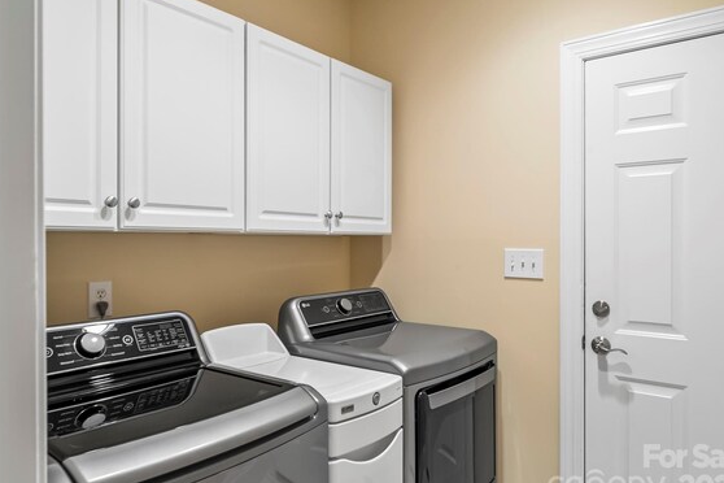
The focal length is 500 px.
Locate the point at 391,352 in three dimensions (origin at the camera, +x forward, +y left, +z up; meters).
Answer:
(1.75, -0.10, -0.38)

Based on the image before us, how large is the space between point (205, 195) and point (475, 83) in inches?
52.5

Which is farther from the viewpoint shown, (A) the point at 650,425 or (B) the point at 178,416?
(A) the point at 650,425

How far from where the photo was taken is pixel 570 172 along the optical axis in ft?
6.54

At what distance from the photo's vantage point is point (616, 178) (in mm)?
1911

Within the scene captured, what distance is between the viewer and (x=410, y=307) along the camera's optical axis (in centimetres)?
248

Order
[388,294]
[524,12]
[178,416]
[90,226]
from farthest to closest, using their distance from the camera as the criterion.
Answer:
[388,294] > [524,12] > [90,226] > [178,416]

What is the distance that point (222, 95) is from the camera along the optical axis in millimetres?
1660

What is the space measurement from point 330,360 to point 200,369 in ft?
1.48

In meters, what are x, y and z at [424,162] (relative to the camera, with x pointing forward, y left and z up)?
(2.44, -0.30, 0.38)

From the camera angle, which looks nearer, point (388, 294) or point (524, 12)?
point (524, 12)

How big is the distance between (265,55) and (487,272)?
128 centimetres

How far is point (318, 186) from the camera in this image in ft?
6.68

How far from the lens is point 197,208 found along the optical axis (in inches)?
62.8

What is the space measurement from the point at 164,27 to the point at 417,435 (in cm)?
149

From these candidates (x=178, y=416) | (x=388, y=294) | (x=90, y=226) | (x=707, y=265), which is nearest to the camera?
(x=178, y=416)

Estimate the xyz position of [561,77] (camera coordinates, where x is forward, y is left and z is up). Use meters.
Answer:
(2.02, -0.80, 0.66)

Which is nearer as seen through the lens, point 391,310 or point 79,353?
point 79,353

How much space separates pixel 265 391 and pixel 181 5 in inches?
46.1

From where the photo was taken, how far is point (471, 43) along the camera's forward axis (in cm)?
229

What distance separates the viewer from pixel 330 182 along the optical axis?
209 cm

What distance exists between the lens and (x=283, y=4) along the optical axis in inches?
92.1

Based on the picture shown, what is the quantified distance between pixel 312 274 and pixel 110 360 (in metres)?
1.19
